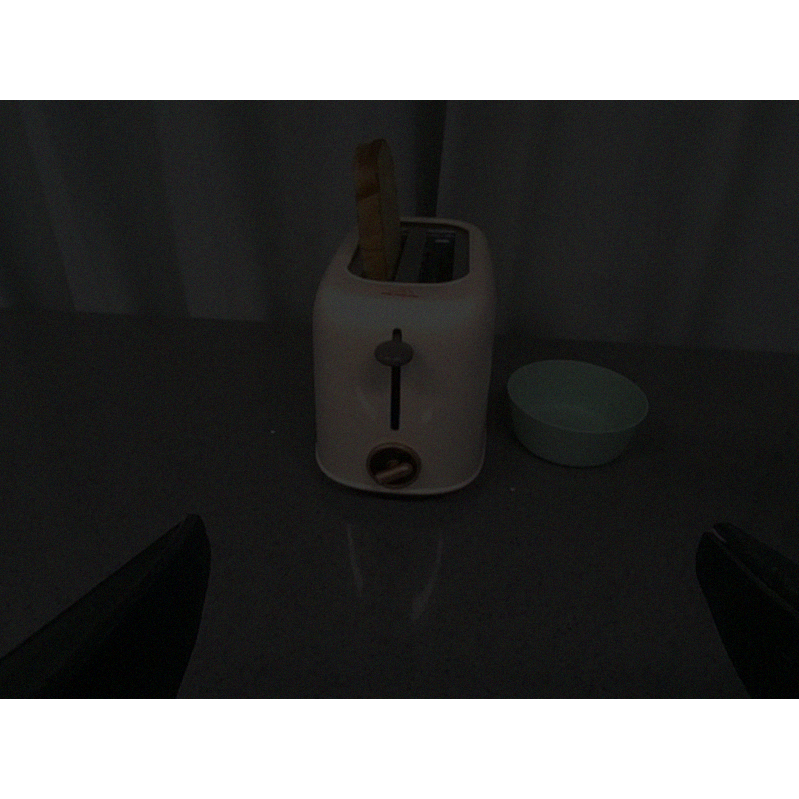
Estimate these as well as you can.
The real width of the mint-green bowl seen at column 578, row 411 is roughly 11.5 centimeters.
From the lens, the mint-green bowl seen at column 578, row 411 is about 58.1 centimeters away.
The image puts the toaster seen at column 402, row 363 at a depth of 38.1 centimeters.
